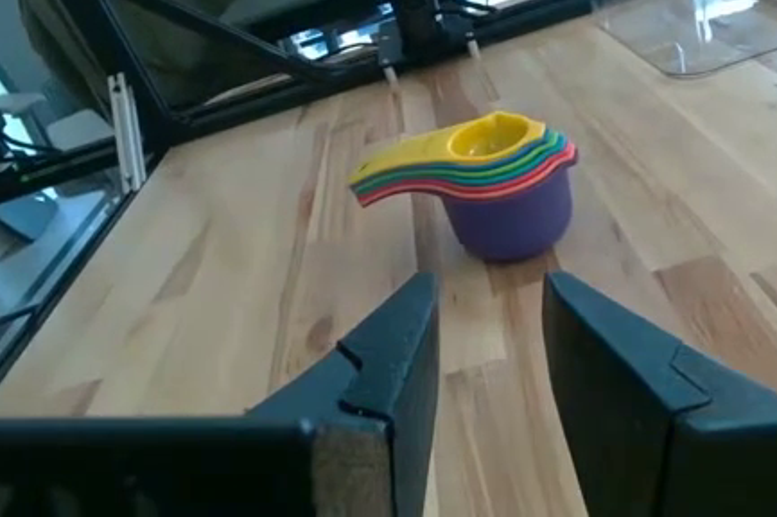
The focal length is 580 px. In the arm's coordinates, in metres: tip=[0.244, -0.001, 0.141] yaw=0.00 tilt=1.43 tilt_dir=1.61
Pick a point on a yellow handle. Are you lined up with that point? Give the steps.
Yellow handle: at (480, 140)
Going straight down, the gripper lands: below the image
Error right in the image ≈ -0.009 m
Error up in the image ≈ 0.252 m
Image right, in the arm's axes = (cos(yaw), sin(yaw)) = (cos(0.00), sin(0.00)) = (1.000, 0.000)
Image up, in the arm's axes = (-sin(yaw), cos(yaw)) = (0.000, 1.000)
Move = error right × image right + error up × image up = -0.009 × (1.000, 0.000) + 0.252 × (0.000, 1.000) = (-0.009, 0.252) m
Target = tip + move = (0.244, -0.001) + (-0.009, 0.252) = (0.235, 0.251) m
Distance to move = √((-0.009)² + 0.252²) = 0.252 m
Lined up (within 0.02 m)? 0.252 ≥ 0.02, so no
